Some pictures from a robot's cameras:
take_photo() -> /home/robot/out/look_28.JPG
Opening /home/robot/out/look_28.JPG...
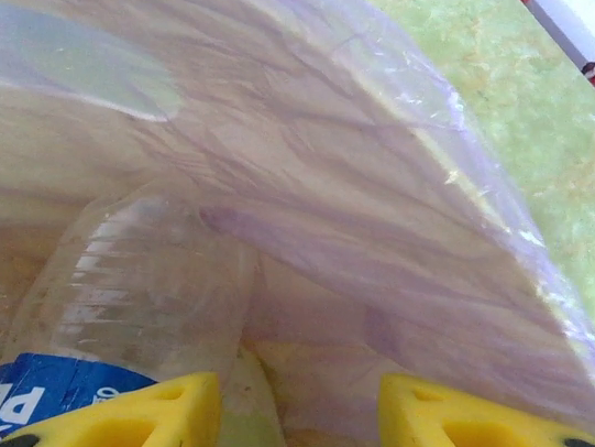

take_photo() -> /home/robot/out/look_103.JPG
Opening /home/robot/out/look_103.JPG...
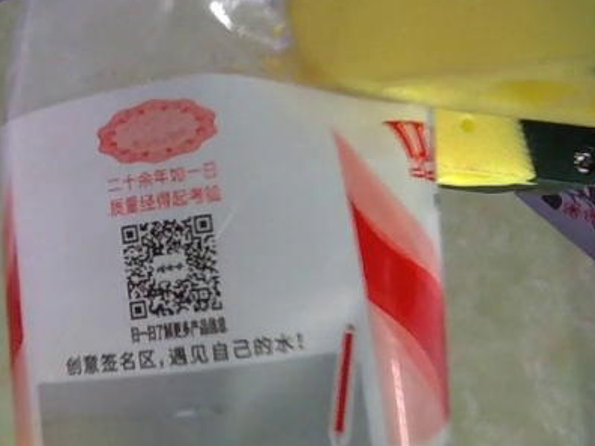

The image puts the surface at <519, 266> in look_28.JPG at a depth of seven centimetres.
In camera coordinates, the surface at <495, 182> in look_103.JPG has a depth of thirteen centimetres.
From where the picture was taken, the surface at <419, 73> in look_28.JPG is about eight centimetres away.
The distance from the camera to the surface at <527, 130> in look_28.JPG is fifty-three centimetres.
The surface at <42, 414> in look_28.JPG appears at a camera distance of nine centimetres.
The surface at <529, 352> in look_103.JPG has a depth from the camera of fifty-six centimetres.
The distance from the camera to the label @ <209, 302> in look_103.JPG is seven centimetres.
